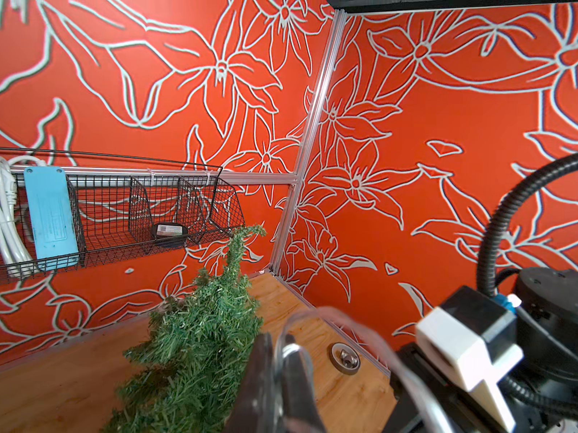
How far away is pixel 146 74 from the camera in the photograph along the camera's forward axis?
48.0 cm

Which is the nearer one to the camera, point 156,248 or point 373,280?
point 156,248

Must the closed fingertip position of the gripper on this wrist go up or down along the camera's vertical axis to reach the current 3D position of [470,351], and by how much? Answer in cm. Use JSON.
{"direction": "down", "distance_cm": 2.2}

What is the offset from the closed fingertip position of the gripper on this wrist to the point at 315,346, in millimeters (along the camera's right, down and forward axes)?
(84, 326, 668)

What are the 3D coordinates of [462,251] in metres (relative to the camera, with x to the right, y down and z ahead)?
(0.458, 0.086, 0.668)

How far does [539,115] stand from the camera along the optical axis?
548 mm

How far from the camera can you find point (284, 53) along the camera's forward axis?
71.0 centimetres

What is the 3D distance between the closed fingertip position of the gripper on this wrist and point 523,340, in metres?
0.155

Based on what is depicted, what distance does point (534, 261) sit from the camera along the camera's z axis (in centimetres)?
58.2

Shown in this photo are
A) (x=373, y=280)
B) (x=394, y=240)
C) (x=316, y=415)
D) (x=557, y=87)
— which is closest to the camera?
(x=316, y=415)

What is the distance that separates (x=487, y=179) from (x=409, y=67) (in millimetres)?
355

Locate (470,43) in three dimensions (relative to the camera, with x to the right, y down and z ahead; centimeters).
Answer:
(44.7, -40.2, 60.6)

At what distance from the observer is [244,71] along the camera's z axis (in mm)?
640

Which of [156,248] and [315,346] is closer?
[156,248]

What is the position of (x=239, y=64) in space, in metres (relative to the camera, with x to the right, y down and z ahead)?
(-0.130, -0.375, 0.620)

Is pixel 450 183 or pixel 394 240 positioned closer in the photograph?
pixel 450 183

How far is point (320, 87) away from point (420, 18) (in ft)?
1.068

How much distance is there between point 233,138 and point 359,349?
0.762 m

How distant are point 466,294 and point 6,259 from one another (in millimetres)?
541

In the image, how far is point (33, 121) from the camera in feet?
1.281

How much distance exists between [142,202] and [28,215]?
19.4cm

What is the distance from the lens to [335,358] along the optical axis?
0.735m

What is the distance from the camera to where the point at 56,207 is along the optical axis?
385 mm

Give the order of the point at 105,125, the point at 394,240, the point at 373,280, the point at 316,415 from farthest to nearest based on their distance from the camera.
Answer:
the point at 373,280
the point at 394,240
the point at 105,125
the point at 316,415

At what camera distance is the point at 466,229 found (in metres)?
0.656

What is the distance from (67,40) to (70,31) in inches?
0.56

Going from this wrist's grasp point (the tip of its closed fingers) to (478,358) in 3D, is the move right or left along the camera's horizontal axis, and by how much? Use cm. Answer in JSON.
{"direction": "right", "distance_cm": 10.9}
